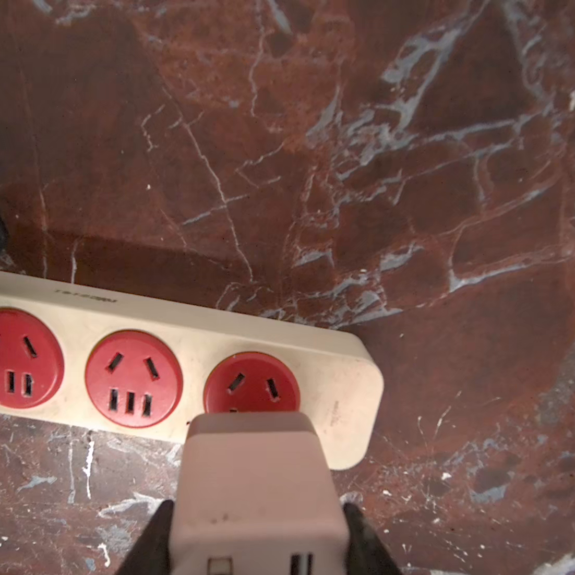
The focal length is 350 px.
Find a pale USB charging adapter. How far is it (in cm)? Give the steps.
Location: (258, 527)
Edges: (172, 519), (342, 513)
Size in pixels = √((342 − 172)² + (519 − 513)²) = 170 px
Actual size ≈ 3.9 cm
Depth = focal length × actual size ÷ size in pixels = 350 × 3.9 ÷ 170 = 8.0 cm
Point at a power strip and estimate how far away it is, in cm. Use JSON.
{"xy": [327, 359], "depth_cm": 13.0}
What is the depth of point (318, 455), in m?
0.10
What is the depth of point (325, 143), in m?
0.14
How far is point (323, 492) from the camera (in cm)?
8.6
